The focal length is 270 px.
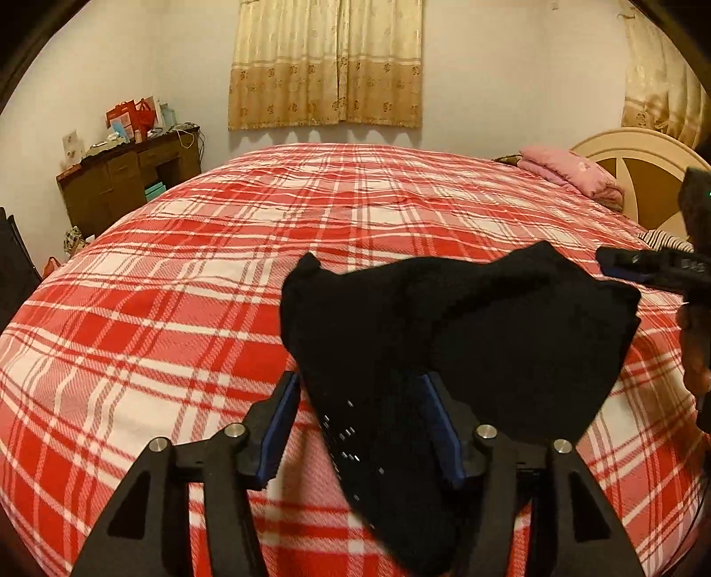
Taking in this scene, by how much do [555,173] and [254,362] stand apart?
1485 millimetres

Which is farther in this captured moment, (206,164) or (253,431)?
(206,164)

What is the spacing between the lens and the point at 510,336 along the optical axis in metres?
0.144

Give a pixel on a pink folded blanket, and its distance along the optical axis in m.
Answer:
(573,173), 0.857 m

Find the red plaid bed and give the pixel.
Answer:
[178,311]

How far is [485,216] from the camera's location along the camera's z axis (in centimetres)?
40.9

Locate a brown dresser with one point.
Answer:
[129, 178]

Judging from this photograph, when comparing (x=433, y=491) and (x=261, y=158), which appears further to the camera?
(x=261, y=158)

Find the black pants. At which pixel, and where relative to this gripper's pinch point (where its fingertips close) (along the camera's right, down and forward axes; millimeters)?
(467,329), offset (62, -22, 15)

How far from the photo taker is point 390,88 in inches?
61.29

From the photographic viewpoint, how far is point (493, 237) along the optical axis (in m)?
0.339

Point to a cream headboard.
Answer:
[645, 178]

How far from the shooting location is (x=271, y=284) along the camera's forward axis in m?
0.222

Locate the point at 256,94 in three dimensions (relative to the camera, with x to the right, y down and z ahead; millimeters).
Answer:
(-785, -1642, 1533)

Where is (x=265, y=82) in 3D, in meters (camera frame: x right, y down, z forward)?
(-0.708, -1.714, 1.475)

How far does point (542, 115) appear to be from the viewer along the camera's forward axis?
1.404 meters

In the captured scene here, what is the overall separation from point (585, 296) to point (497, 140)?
2346 mm

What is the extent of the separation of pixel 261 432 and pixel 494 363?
11.9 centimetres

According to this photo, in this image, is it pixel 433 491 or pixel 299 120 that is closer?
pixel 433 491

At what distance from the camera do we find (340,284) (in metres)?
0.147

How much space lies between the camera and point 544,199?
0.615 metres

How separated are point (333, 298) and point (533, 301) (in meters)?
0.140
